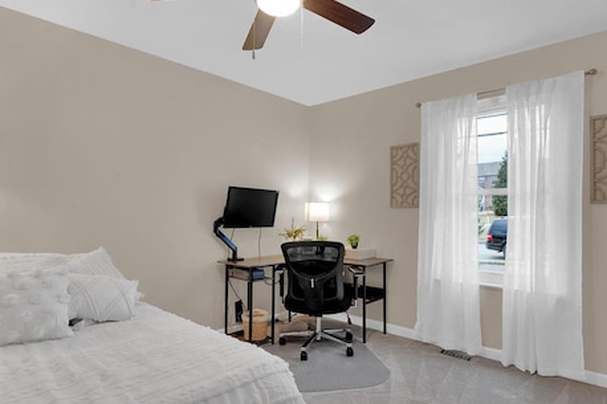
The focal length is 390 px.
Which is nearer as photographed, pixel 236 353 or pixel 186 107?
pixel 236 353

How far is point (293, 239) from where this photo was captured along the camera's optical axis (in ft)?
15.2

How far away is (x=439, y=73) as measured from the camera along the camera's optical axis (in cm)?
394

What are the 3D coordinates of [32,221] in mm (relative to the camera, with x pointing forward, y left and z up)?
(2854, 1986, -149)

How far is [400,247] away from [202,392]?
10.2ft

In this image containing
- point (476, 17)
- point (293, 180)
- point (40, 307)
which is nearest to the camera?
point (40, 307)

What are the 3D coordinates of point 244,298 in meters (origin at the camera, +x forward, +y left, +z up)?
(4.24, 0.65, -1.07)

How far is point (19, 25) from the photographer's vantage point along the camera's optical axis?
284 centimetres

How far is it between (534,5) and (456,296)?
2401mm

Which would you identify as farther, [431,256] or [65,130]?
[431,256]

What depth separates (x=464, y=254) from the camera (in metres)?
3.60

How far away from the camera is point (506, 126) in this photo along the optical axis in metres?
3.45

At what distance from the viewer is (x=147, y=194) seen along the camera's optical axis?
351cm

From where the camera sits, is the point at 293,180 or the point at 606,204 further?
the point at 293,180

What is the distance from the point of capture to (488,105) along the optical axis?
3.62 metres

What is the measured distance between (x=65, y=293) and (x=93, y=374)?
31.4 inches

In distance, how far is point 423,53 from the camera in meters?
3.48

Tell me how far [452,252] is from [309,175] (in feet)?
6.93

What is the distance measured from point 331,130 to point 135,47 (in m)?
2.36

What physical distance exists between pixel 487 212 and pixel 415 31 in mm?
1793

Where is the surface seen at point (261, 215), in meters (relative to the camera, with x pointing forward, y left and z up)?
(4.29, 0.46, -0.15)

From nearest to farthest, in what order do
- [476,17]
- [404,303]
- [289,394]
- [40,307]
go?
[289,394] → [40,307] → [476,17] → [404,303]

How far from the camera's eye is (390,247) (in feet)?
14.0
